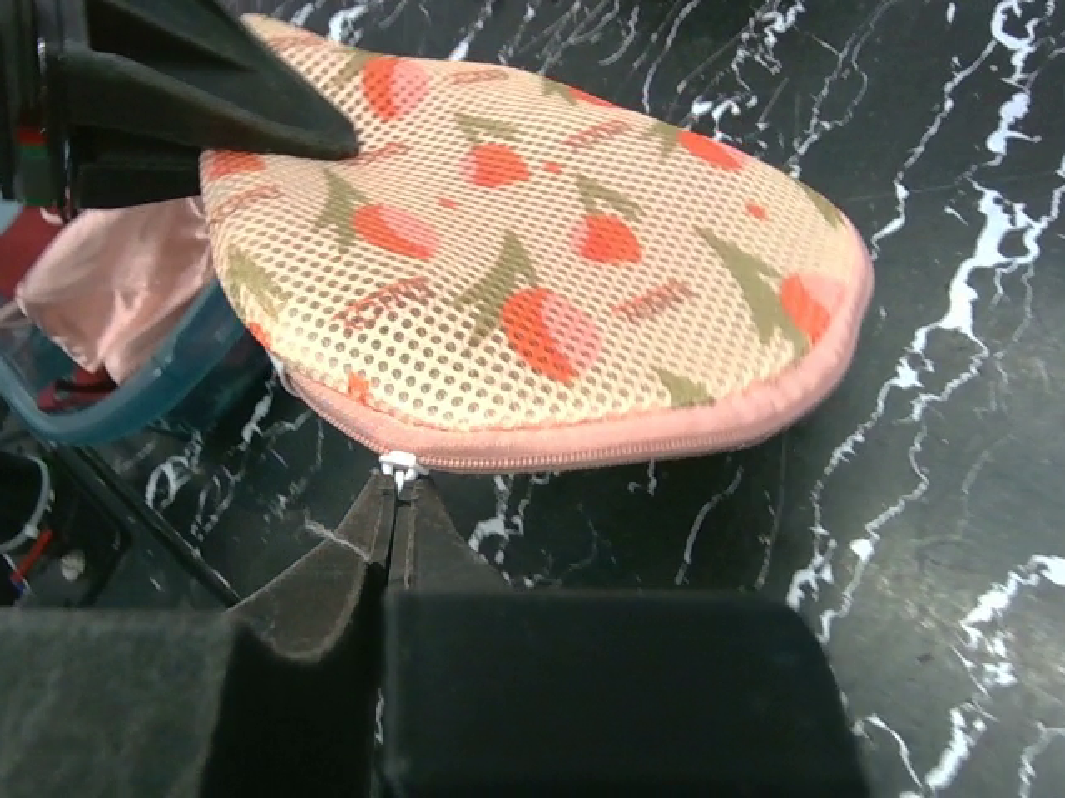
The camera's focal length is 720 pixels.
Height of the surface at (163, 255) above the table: 1.7 inches
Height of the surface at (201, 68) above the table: 8.2 inches
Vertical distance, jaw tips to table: 7.0 inches
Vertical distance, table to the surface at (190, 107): 8.3 inches
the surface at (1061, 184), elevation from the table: 0.0 inches
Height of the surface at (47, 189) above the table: 8.4 inches
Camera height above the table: 11.9 inches
